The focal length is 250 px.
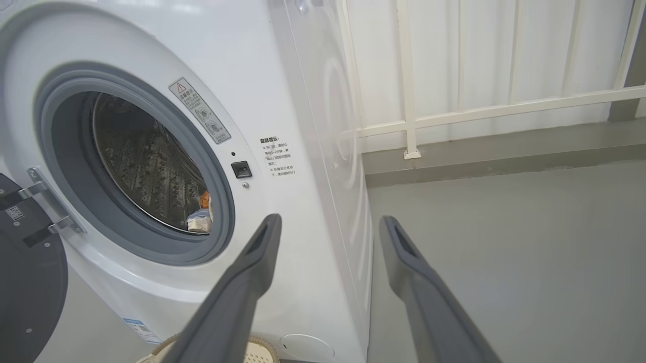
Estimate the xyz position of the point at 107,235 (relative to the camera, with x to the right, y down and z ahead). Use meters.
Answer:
(-0.381, 0.095, 0.422)

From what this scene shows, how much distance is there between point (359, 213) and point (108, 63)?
1.533 ft

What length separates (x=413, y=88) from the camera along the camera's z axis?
0.89m

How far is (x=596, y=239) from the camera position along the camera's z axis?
0.60m

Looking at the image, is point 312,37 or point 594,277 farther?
point 594,277

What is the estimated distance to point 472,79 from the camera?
0.88 metres

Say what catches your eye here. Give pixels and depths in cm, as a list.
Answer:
- white railing (409,76): 87.1 cm

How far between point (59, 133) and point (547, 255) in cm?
101.0

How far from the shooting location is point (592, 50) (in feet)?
2.54

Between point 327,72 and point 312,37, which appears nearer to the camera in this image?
point 312,37

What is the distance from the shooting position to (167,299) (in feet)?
1.50

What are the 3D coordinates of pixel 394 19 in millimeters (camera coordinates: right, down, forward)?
(239, -547, 822)

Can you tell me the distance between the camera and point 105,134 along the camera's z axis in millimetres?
444

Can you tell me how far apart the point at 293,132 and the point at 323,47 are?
0.19m

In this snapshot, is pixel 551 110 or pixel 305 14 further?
pixel 551 110

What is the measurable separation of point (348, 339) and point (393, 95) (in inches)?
32.31

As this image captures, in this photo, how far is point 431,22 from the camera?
819 mm

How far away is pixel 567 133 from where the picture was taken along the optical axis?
0.94 m
